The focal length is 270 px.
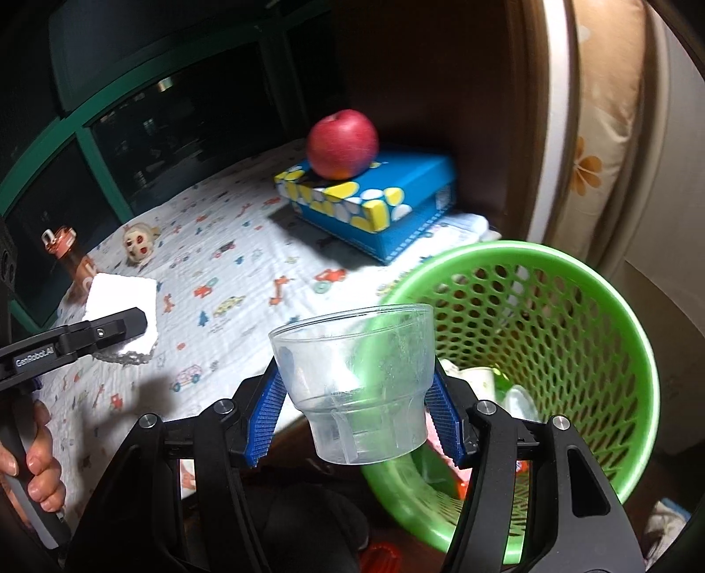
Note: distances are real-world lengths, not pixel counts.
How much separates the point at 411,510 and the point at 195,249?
0.542m

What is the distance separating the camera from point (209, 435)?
0.061m

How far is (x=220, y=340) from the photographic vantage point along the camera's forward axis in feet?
0.995

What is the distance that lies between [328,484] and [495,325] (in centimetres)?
34.3

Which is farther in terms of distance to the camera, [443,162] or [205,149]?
[205,149]

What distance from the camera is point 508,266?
9.61 inches

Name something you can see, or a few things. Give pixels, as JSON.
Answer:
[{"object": "clear plastic cup", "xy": [355, 381]}, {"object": "green basket", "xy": [635, 353]}]

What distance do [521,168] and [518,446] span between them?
31.4 centimetres

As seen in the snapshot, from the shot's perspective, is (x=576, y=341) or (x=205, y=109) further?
(x=205, y=109)

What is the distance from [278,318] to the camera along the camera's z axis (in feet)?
0.996

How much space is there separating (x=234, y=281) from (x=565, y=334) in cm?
44.3

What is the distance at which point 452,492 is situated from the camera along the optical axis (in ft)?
0.779

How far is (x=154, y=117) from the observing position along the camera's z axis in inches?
19.77

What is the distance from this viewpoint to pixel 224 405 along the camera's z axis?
74 millimetres

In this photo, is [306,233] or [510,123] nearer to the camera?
[510,123]

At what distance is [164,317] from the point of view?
1.174ft

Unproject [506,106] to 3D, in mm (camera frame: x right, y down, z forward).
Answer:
(164, -193, 213)

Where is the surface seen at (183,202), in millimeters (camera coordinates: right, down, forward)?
(-507, -243, 666)
